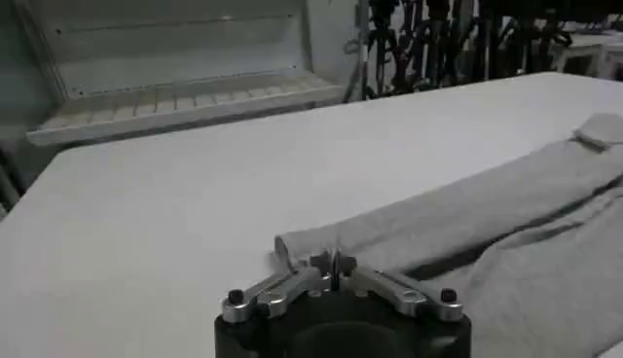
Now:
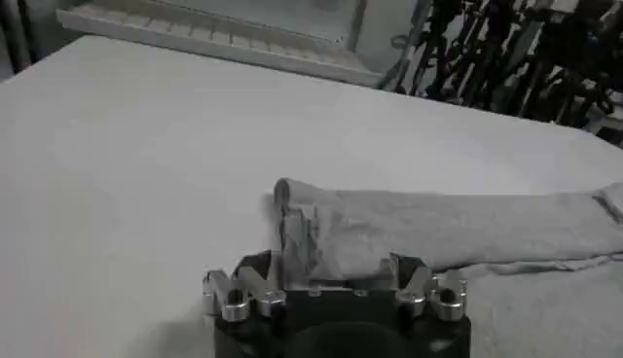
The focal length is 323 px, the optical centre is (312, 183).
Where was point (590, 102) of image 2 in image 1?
[547, 41]
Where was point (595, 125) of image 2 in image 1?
[560, 59]
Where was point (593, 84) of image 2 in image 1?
[544, 22]
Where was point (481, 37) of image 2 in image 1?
[425, 17]
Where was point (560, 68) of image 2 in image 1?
[508, 18]
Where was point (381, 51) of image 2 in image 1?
[337, 62]
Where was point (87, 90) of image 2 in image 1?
[74, 207]
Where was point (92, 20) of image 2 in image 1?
[62, 131]
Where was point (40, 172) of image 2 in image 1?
[51, 309]
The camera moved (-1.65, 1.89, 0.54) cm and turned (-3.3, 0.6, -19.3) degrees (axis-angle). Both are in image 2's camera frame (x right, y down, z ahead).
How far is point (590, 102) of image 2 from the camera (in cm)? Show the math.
Same point in image 1: (547, 41)
Lens distortion: small
Without the rotation = (547, 41) rotated by (3.3, -0.6, 19.3) degrees = (584, 107)
Disparity in x = 584 - 590 = -6 px, too small to triangulate
Depth by eye ≈ 138.6 cm
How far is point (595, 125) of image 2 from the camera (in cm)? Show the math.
Same point in image 1: (560, 59)
Lens distortion: small
Without the rotation = (560, 59) rotated by (3.3, -0.6, 19.3) degrees = (589, 129)
Disparity in x = 589 - 595 = -6 px, too small to triangulate
Depth by eye ≈ 144.5 cm
